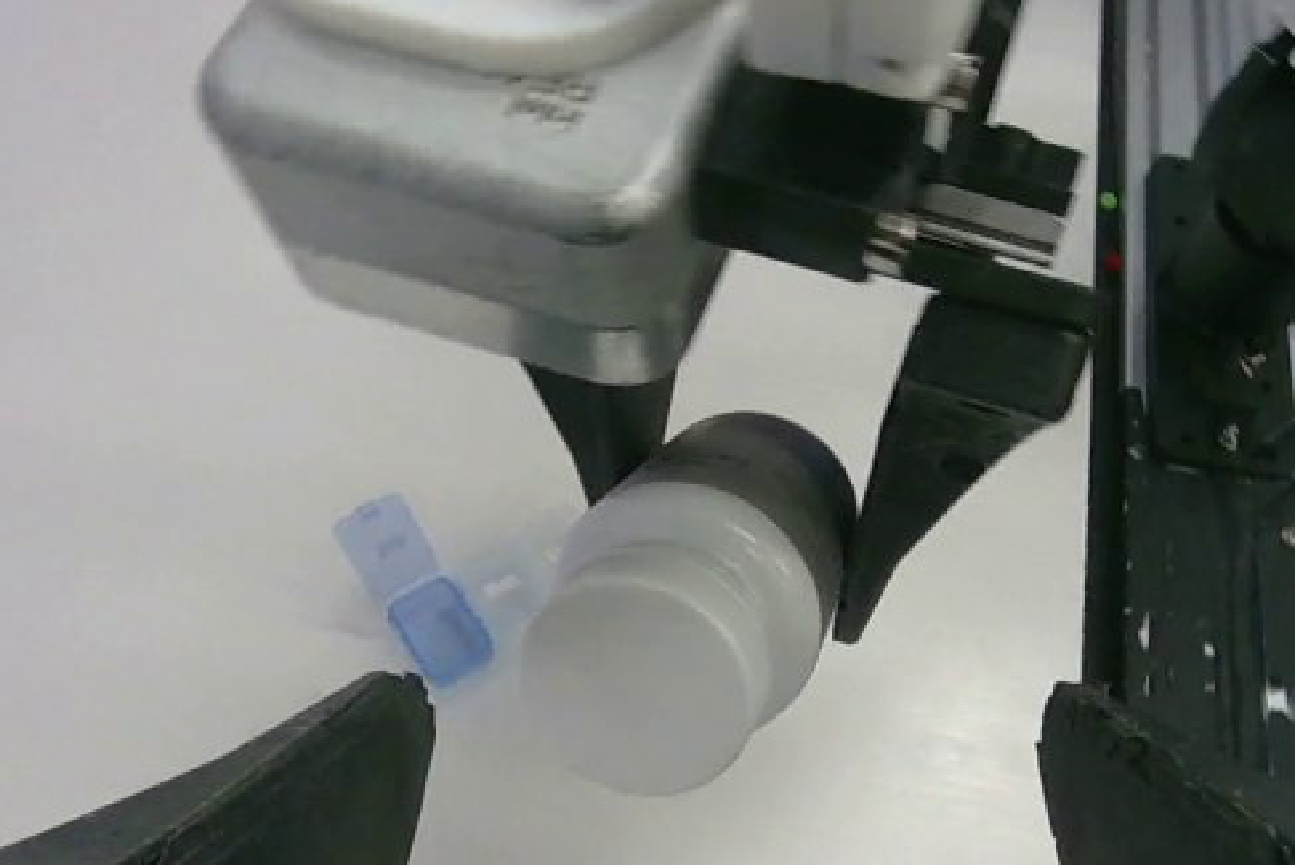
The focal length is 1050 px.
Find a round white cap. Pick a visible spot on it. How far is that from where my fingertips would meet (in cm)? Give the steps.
Where the fingertips would meet: at (734, 703), depth: about 14.9 cm
Round white cap: at (644, 650), depth: about 15.9 cm
Forward = object depth - fingertip depth = 15.9 - 14.9 = 1.0 cm
Right of the fingertips: about -1.4 cm
Down from the fingertips: about -0.7 cm
Straight-line distance = sqrt(forward^2 + right^2 + down^2) = sqrt(1.0^2 + (-1.4)^2 + (-0.7)^2) = 1.9 cm
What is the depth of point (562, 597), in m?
0.158
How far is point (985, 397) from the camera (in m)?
0.135
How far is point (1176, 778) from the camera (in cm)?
10.4
